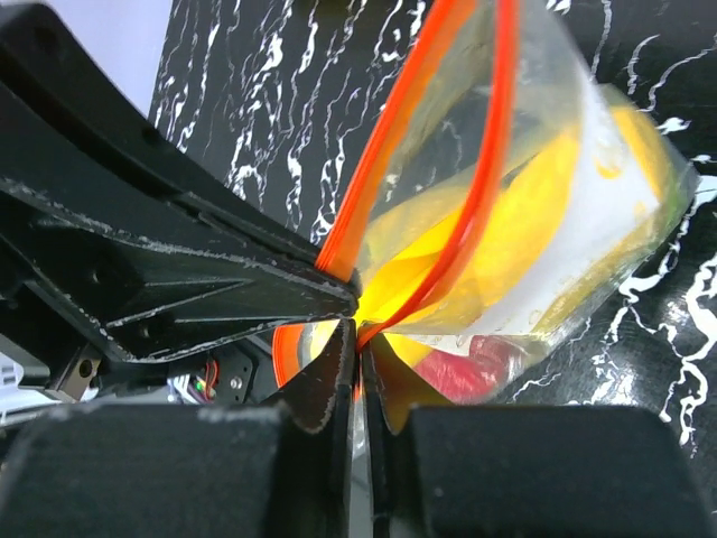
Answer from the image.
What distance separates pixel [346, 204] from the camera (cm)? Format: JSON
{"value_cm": 13.6}

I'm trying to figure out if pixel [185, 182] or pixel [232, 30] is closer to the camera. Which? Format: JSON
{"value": "pixel [185, 182]"}

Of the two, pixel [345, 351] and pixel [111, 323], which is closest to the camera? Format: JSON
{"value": "pixel [345, 351]"}

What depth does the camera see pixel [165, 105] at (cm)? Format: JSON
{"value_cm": 62.8}

